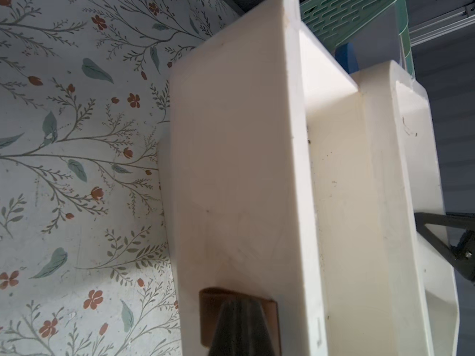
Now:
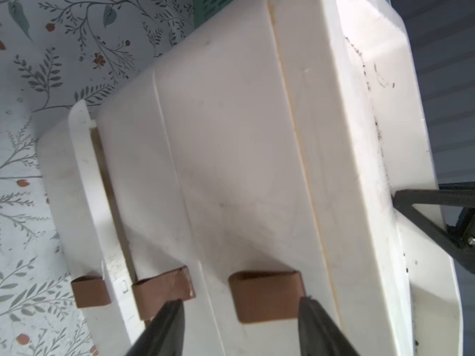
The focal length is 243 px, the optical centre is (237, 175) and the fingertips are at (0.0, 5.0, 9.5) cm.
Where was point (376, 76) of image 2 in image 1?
[404, 126]
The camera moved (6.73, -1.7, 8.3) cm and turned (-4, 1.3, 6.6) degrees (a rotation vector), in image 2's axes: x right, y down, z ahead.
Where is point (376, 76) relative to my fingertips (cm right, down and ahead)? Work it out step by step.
Same point in image 1: (404, 126)
Lens distortion: small
Corrected for the turn = (404, 126) rotated by (4, -1.3, -6.6) degrees = (391, 90)
Parallax in x = 391 - 376 = 15 px
Pixels from centre = 391 - 237 = 154 px
Depth = (focal length * move right - pixels from centre * move ahead) / parallax = (243 * 6.73 - 154 * 8.3) / 15 = (1635.39 - 1278.2) / 15 = 357.19 / 15 = 23.8 cm
Right of the camera ~ 13.6 cm
Down from the camera ~ -9.1 cm
From the fingertips = (right, down, depth) - fingertips = (13.6, -9.1, 23.8) - (0.0, 5.0, 9.5) = (13.6, -14.1, 14.3) cm
If I closed now, would that point be between the fingertips? no
